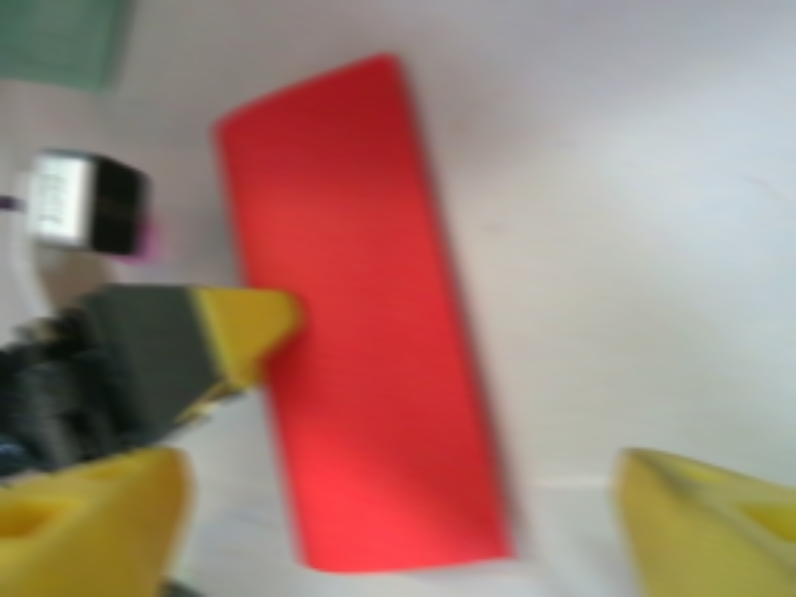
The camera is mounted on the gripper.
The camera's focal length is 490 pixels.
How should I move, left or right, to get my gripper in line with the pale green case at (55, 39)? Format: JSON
{"result": "left"}
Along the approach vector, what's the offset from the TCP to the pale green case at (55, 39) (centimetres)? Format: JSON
{"result_cm": 33.5}
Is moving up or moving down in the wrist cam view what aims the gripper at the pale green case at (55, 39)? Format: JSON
{"result": "up"}
